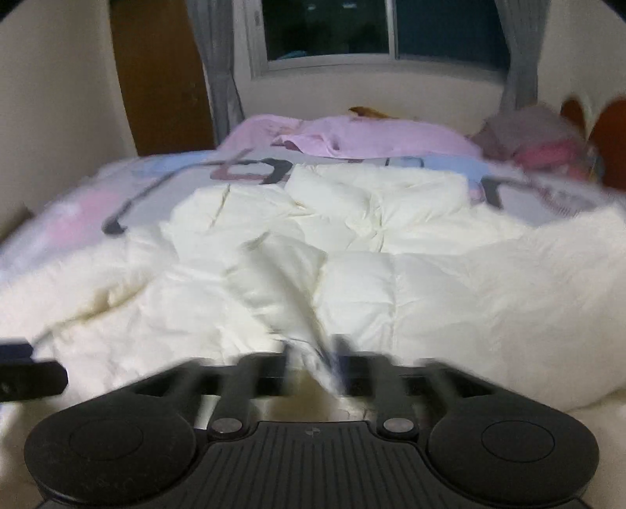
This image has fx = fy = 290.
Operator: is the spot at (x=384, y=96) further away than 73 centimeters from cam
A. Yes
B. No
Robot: A. Yes
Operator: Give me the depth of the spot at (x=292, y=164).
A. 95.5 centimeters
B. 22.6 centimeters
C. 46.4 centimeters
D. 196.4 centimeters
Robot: C. 46.4 centimeters
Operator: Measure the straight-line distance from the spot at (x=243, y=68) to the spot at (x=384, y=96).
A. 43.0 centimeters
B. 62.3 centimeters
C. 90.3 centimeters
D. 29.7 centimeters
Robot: C. 90.3 centimeters
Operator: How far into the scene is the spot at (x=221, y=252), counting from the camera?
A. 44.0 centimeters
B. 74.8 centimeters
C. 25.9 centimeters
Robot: C. 25.9 centimeters
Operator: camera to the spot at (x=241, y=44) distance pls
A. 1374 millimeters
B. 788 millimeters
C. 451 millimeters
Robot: A. 1374 millimeters
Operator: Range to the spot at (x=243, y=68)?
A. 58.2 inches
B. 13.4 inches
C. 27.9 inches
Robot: A. 58.2 inches
